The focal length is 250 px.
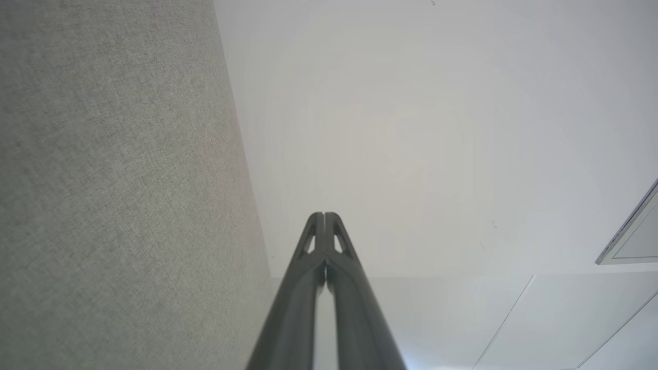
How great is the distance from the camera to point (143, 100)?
180 millimetres

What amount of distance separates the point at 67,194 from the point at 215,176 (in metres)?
0.164

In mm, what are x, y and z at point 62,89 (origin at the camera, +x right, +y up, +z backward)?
(-140, 45, -123)

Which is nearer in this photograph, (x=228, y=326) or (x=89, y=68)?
(x=89, y=68)

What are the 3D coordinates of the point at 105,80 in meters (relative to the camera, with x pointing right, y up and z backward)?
(-0.138, 0.059, -0.148)

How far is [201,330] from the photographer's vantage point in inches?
9.95

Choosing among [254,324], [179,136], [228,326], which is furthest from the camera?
[254,324]

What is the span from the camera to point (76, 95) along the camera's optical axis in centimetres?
13.0

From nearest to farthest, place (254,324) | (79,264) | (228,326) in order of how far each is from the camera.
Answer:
(79,264)
(228,326)
(254,324)

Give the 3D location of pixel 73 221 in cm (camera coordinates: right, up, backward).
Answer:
(-13.9, -2.5, -12.9)

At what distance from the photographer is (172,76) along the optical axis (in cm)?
21.6

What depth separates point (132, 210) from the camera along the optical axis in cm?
16.8

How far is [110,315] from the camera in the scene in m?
0.150

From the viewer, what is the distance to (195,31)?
0.262m

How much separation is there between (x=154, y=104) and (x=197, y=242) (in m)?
0.134

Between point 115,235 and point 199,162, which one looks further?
point 199,162

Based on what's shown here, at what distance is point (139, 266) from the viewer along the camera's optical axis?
173mm

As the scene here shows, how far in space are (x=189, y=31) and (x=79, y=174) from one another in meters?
0.187

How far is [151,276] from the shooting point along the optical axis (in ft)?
0.604

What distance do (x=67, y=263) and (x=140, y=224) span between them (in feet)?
0.167

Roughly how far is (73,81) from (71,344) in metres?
0.144

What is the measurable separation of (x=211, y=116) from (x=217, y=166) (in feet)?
0.191
